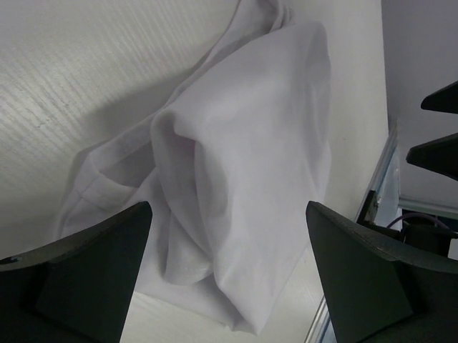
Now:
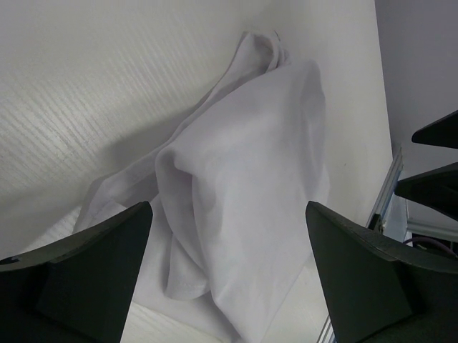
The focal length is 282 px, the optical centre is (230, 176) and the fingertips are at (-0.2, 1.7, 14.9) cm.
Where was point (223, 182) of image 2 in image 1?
[228, 152]
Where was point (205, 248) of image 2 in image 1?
[207, 227]
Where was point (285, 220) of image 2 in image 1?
[290, 196]
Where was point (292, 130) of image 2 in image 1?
[297, 97]
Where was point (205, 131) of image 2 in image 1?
[208, 93]
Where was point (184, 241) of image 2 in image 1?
[184, 220]
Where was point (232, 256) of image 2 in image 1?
[237, 235]
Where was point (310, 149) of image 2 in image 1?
[315, 120]
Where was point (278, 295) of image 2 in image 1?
[282, 275]
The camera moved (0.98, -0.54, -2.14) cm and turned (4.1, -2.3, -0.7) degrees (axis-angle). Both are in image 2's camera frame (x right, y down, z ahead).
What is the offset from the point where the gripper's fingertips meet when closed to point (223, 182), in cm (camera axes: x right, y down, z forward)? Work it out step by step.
Match in image 1: (228, 152)
Lens distortion: small
With the camera's turn undone = (228, 152) rotated by (-4.1, 2.3, 0.7) degrees = (239, 172)
Disparity in x = 239 - 223 = 16 px
Pixels from centre = 239 - 230 = 9 px
Depth = (focal length * move right - pixels from centre * move ahead) / disparity = (282 * 0.98 - 9 * (-2.14)) / 16 = (276.36 - (-19.26)) / 16 = 295.62 / 16 = 18.5 cm
Right of the camera = (x - centre x) * depth / focal length = (223 - 230) * 18.5 / 282 = -0.5 cm
Down from the camera = (y - centre y) * depth / focal length = (182 - 176) * 18.5 / 282 = 0.4 cm
From the fingertips = (right, down, depth) - fingertips = (-0.5, 0.4, 18.5) - (-0.2, 1.7, 14.9) = (-0.3, -1.3, 3.6) cm
Between the fingers? no
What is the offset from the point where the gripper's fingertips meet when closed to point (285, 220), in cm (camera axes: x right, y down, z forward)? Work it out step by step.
Match in image 1: (290, 196)
Lens distortion: small
With the camera's turn undone = (290, 196) rotated by (-4.1, 2.3, 0.7) degrees = (302, 218)
Disparity in x = 302 - 285 = 17 px
Pixels from centre = 302 - 230 = 72 px
Depth = (focal length * move right - pixels from centre * move ahead) / disparity = (282 * 0.98 - 72 * (-2.14)) / 17 = (276.36 - (-154.08)) / 17 = 430.44 / 17 = 25.3 cm
Right of the camera = (x - centre x) * depth / focal length = (285 - 230) * 25.3 / 282 = 4.9 cm
Down from the camera = (y - centre y) * depth / focal length = (220 - 176) * 25.3 / 282 = 3.9 cm
From the fingertips = (right, down, depth) - fingertips = (4.9, 3.9, 25.3) - (-0.2, 1.7, 14.9) = (5.1, 2.2, 10.4) cm
Between the fingers? no
